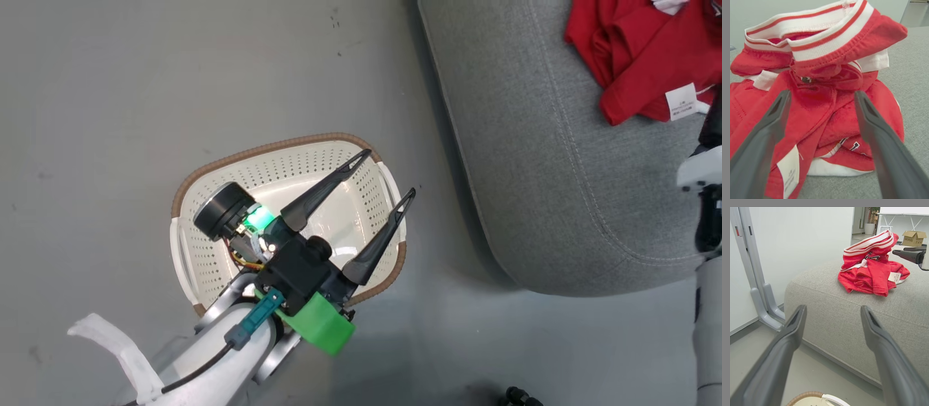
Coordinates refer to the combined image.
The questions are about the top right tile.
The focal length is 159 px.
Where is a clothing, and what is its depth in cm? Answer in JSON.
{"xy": [816, 114], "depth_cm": 15.1}
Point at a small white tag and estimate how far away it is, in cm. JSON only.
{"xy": [789, 169], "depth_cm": 13.1}
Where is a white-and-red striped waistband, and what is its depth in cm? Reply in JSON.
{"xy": [819, 27], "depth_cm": 13.5}
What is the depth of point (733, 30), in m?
0.579
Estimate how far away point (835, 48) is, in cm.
12.6
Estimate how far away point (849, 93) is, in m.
0.169
